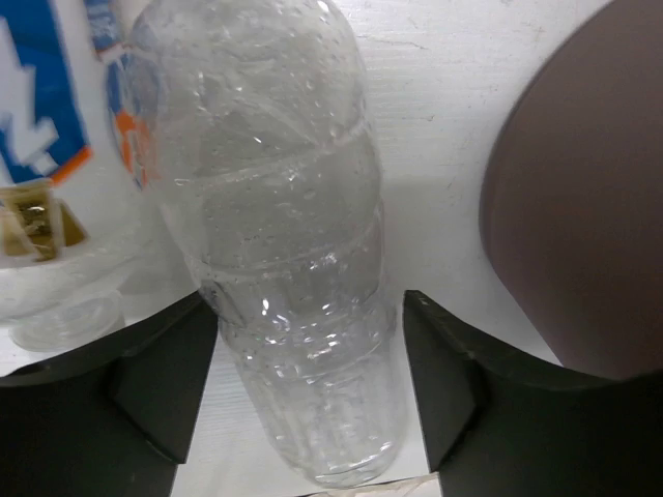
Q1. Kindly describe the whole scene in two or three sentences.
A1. A transparent plastic bottle with moulded grooves and small droplets lies in the centre, with a dark gripper finger on each side of it. To the left is a clear, shiny item with blue, white and orange printing, and to the right is a large, smooth brown object with a rounded edge. The surface beneath them is whitish and slightly marked.

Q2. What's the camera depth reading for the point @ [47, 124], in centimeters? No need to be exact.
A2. About 8 centimeters from the camera.

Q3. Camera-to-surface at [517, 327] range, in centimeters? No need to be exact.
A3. About 22 centimeters from the camera.

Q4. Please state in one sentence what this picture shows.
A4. The picture shows a clear, empty-looking plastic bottle between two dark gripper fingers, above a pale surface with other objects on either side.

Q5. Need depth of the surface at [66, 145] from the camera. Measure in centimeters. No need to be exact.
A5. Close to 8 centimeters.

